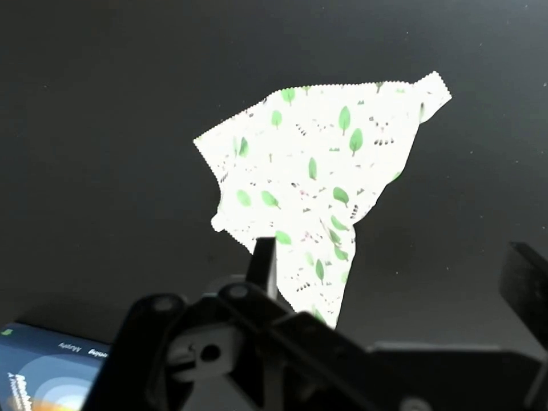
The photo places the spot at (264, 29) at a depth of three hundred fifty millimetres.
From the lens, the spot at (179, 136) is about four hundred eleven millimetres away.
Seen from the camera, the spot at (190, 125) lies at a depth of four hundred four millimetres.
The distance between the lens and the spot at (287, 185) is three hundred seventy-three millimetres.
